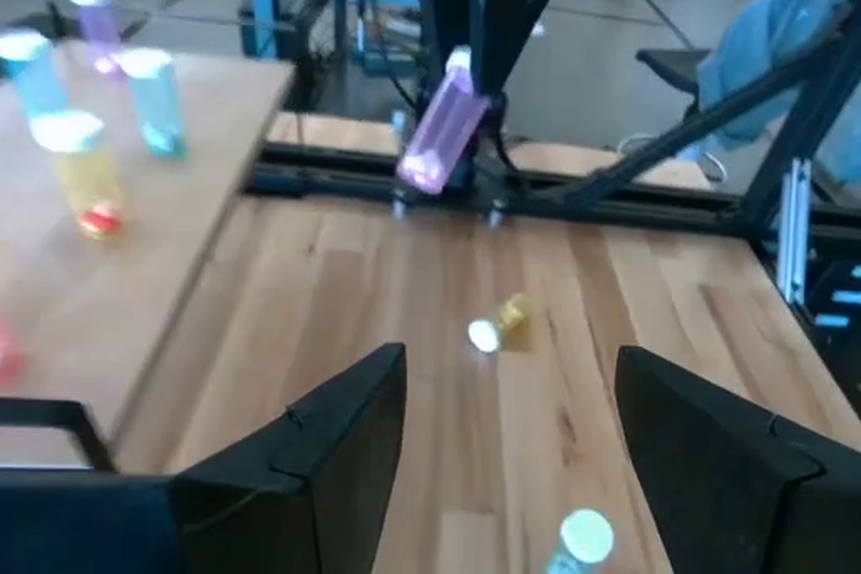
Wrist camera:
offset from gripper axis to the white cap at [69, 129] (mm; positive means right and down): (-205, -34)
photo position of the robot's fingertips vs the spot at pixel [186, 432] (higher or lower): higher
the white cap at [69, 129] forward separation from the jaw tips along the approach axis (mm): 170
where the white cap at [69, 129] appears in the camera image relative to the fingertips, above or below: above
